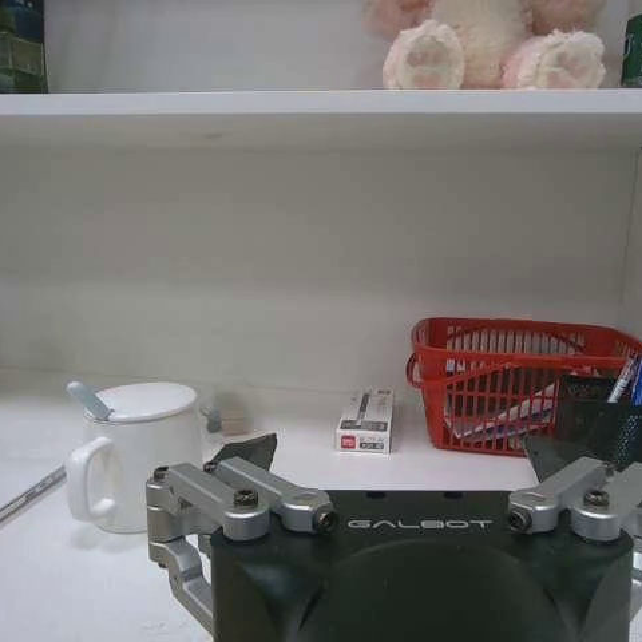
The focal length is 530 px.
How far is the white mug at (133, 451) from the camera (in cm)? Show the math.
Physical span ≈ 11.7 cm
Opposite edges: (130, 385), (137, 532)
Apparent span = √((137 − 130)² + (532 − 385)²) = 147 px
Depth = focal length × physical span ÷ apparent span = 530 × 11.7 ÷ 147 = 42.2 cm
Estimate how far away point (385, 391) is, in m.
0.67
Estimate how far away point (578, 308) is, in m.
0.66
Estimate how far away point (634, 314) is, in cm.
60.0
